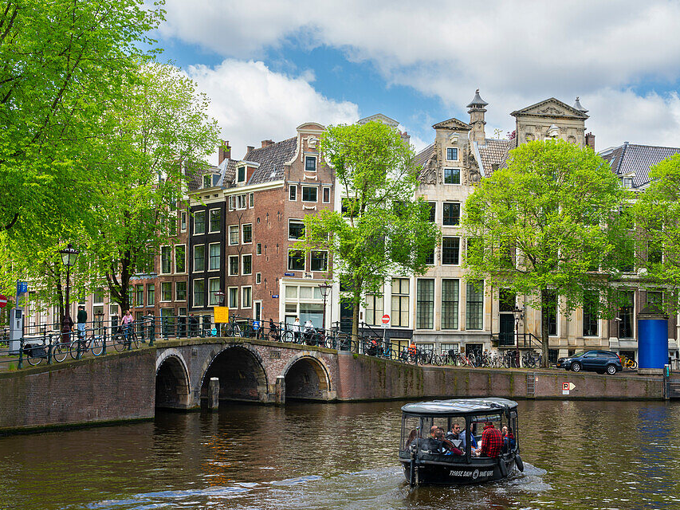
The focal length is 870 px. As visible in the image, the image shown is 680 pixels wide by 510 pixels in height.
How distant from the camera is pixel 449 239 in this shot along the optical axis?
65.0m

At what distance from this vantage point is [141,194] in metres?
51.3

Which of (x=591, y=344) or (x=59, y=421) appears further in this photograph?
(x=591, y=344)

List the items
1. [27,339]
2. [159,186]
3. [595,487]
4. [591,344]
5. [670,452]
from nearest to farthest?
[595,487]
[670,452]
[27,339]
[159,186]
[591,344]

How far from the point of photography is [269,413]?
41876 millimetres

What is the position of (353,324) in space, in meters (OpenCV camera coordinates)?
(0.84, 4.31, 53.81)

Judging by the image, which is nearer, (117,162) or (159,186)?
(117,162)

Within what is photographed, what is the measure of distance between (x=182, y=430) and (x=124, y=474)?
33.9 feet

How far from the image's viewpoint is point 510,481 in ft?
78.3

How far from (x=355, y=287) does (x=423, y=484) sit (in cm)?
3144

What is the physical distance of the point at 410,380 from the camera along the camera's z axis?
51.2m

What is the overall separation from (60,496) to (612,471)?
1580cm

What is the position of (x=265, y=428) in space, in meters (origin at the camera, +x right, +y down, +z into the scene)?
(-3.02, 7.08, 35.62)

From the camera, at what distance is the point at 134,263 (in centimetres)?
5453

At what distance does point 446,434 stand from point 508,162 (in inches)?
1508

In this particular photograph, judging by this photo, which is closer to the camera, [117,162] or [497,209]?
[117,162]

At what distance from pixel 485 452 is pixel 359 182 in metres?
33.0

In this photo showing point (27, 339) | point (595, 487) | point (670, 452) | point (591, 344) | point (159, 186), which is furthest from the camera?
point (591, 344)

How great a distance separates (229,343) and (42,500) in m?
23.0

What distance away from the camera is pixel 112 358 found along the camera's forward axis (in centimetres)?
3383

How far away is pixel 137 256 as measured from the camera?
54.2 meters

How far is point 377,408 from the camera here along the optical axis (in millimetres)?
45225

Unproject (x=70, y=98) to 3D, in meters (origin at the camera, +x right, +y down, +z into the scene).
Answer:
(-9.55, -5.56, 31.24)
